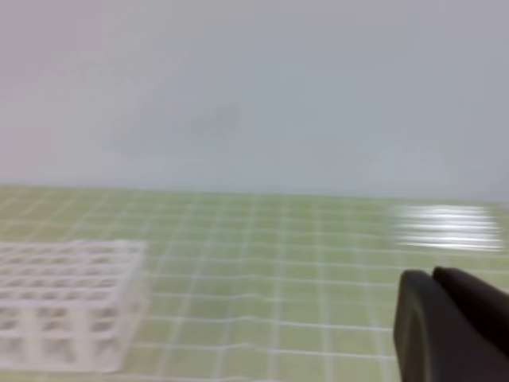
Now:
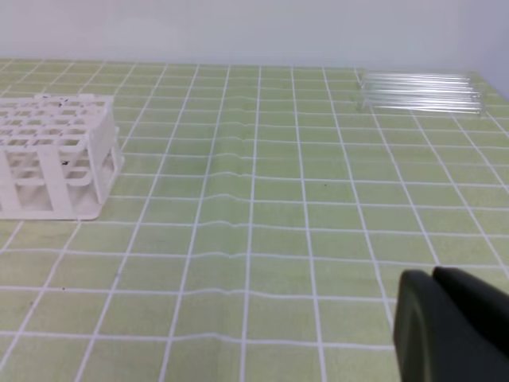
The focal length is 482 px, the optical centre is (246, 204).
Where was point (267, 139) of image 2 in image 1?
[290, 278]
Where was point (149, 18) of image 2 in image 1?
[181, 153]
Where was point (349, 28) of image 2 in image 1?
[370, 162]
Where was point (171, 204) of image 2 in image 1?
[192, 354]
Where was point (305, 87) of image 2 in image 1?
[328, 220]
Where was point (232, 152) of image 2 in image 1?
[255, 292]
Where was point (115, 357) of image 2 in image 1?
out of view
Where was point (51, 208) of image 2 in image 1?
[72, 360]
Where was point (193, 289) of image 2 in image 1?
out of view
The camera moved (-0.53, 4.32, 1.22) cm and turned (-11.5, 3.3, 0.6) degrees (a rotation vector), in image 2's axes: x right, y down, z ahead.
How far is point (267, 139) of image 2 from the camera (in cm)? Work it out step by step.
In image 1: (290, 278)
Lens distortion: small
With the camera's turn undone = (290, 278) rotated by (11.5, -3.3, -0.6) degrees = (262, 180)
Shift in y = 180 - 139 = 41 px
Pixels from centre = 180 - 204 = -24 px
Depth = (focal length × move down - pixels from centre × move ahead) / shift = (482 × 4.32 - (-24) × 1.22) / 41 = (2082.24 - (-29.28)) / 41 = 2111.52 / 41 = 51.5 cm
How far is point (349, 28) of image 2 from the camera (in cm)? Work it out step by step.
In image 1: (370, 162)
Lens distortion: small
With the camera's turn undone = (370, 162) rotated by (11.5, -3.3, -0.6) degrees = (344, 61)
Shift in y = 61 - 28 = 33 px
Pixels from centre = 61 - 204 = -143 px
Depth = (focal length × move down - pixels from centre × move ahead) / shift = (482 × 4.32 - (-143) × 1.22) / 33 = (2082.24 - (-174.46)) / 33 = 2256.7 / 33 = 68.4 cm
